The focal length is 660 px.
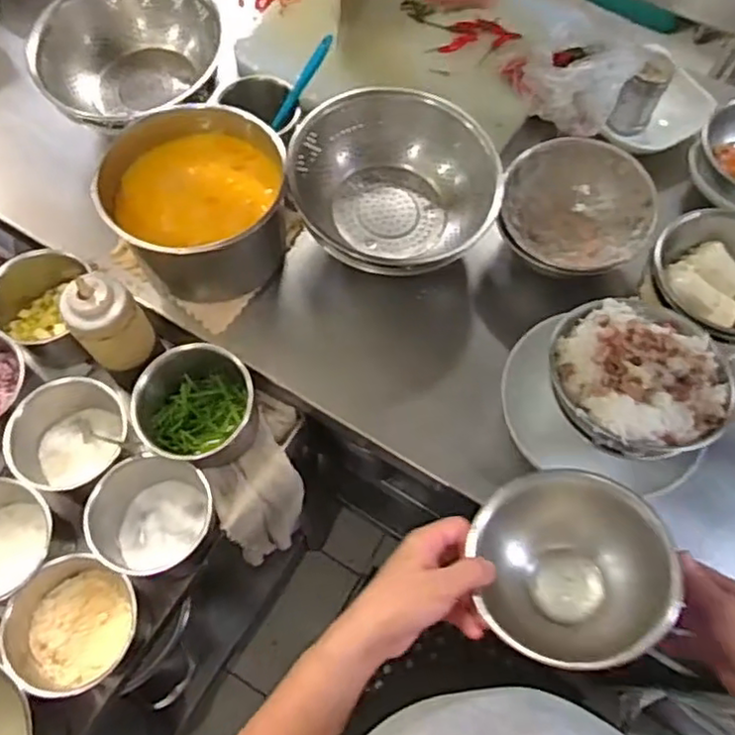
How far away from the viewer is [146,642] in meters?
0.66

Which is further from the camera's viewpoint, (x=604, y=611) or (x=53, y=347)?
(x=53, y=347)

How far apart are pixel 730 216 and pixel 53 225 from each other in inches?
30.50

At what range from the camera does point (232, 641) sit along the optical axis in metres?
1.16

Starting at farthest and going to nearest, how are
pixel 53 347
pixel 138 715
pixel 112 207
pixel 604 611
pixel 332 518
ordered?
pixel 332 518 → pixel 138 715 → pixel 53 347 → pixel 112 207 → pixel 604 611

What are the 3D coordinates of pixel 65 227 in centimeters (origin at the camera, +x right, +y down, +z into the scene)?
(-36.6, -17.0, 79.8)

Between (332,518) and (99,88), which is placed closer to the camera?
(99,88)

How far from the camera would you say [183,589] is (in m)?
0.68

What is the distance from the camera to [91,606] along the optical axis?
0.66m

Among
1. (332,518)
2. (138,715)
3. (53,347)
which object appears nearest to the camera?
(53,347)

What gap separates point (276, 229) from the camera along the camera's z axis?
2.482 ft

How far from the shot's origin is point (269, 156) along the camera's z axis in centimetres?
73.3

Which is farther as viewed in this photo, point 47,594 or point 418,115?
point 418,115

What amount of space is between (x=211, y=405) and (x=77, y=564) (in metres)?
0.21

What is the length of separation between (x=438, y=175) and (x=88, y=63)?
46.1 cm

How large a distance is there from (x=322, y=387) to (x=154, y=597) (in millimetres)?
284

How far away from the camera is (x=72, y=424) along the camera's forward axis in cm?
74.8

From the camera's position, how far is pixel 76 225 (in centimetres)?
80.3

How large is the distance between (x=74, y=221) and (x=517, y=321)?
554 mm

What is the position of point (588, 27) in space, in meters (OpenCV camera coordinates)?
(0.270, -0.416, 0.803)

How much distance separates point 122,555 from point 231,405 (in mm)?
193

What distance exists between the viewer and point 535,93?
779 millimetres

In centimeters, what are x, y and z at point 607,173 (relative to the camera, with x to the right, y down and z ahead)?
(27.3, -22.0, 74.6)
